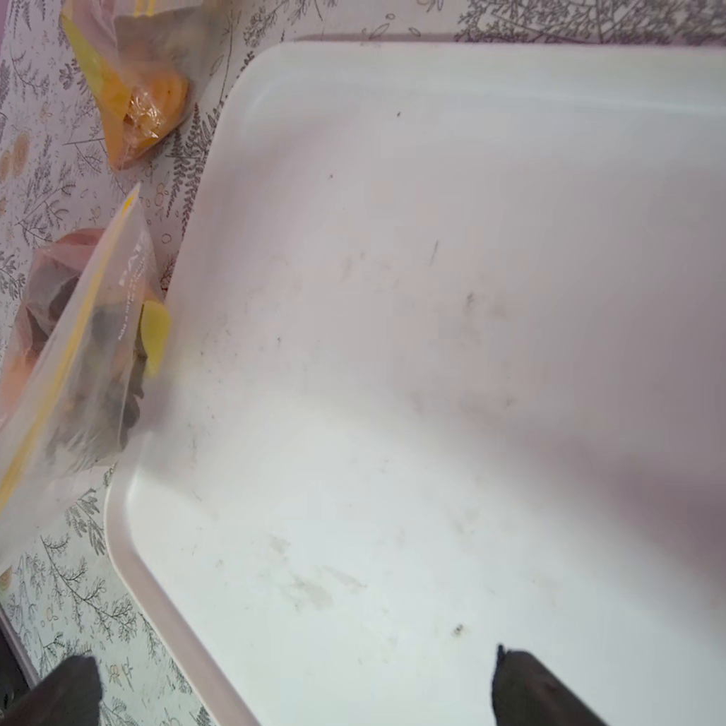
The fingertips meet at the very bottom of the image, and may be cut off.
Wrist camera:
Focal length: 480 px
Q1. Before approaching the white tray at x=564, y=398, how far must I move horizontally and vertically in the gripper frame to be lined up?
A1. Right by 8.1 cm, up by 2.8 cm

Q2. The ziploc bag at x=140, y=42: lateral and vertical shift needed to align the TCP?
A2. Left by 8.2 cm, up by 13.9 cm

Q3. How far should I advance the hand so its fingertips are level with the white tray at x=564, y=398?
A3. 6.9 cm

